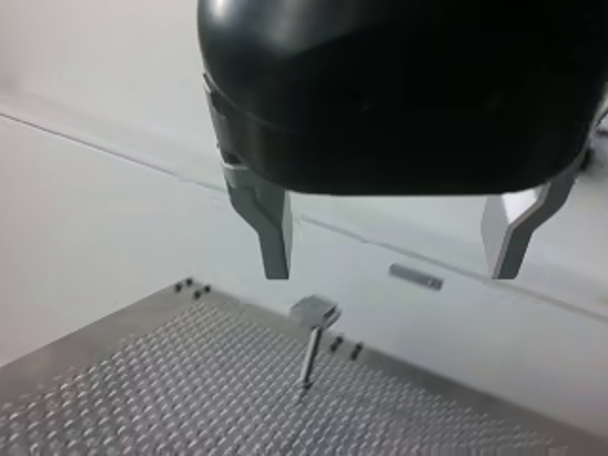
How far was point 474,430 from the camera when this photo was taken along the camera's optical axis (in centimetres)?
65.9

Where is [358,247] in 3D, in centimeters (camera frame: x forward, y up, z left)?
(124.2, -4.3, -11.7)

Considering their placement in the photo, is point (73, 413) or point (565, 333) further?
point (565, 333)

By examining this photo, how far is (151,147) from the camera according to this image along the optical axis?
4.806ft

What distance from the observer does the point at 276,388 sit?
25.63 inches

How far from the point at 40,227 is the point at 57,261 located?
0.10 meters

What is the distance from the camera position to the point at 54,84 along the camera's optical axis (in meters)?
1.65

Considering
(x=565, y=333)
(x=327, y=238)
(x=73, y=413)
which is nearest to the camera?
(x=73, y=413)

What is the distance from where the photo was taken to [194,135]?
1530 millimetres

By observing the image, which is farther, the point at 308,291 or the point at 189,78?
the point at 189,78

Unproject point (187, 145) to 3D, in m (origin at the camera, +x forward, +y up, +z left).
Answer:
(1.548, 0.216, 0.305)

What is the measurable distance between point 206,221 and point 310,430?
0.83m

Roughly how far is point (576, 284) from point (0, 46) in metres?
1.63

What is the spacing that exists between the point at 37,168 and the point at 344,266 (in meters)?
0.81

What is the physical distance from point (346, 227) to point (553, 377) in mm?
529

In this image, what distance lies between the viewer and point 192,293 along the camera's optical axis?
2.742 feet

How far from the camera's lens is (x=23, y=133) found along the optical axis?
1.48 metres

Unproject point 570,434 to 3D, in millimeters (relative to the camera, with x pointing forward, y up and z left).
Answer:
(702, -260, -336)

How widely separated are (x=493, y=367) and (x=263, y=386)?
0.70m

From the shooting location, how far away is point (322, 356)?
0.75 metres

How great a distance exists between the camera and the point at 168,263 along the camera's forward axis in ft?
4.66

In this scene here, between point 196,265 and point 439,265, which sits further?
point 196,265

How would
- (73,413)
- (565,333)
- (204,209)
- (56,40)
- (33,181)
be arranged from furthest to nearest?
1. (56,40)
2. (33,181)
3. (204,209)
4. (565,333)
5. (73,413)
